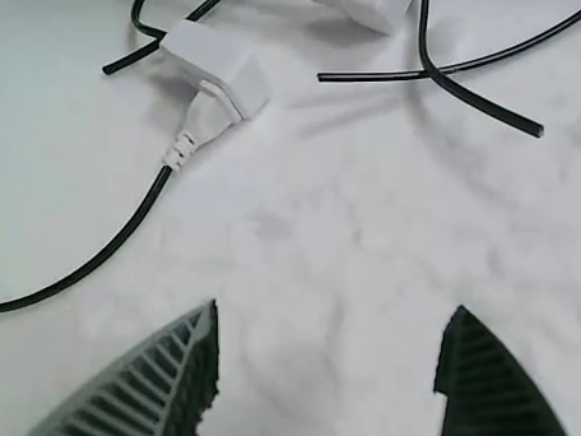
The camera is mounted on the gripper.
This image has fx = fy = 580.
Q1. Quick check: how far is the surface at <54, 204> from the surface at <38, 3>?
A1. 0.150 m

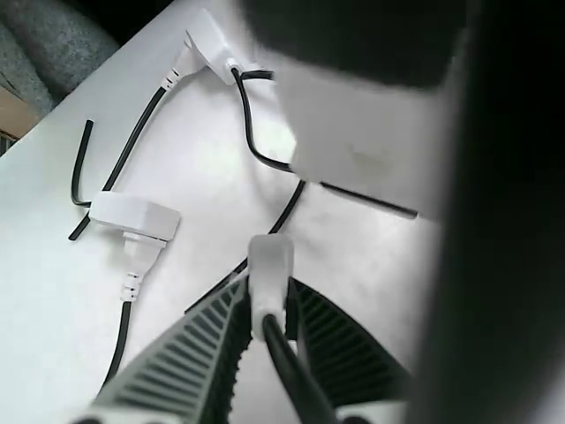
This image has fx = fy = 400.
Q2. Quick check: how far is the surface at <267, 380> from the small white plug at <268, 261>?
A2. 0.073 m

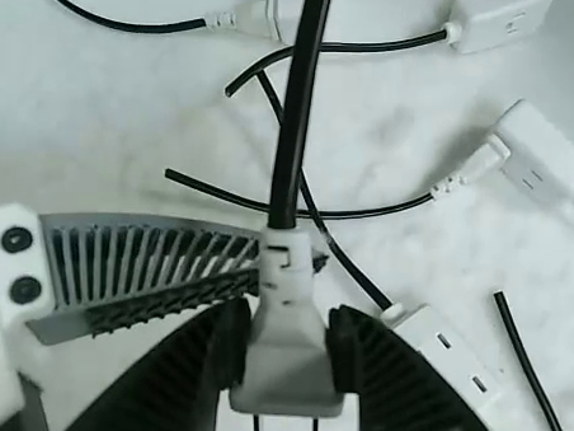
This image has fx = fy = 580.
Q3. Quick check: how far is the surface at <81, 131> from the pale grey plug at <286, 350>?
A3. 0.223 m

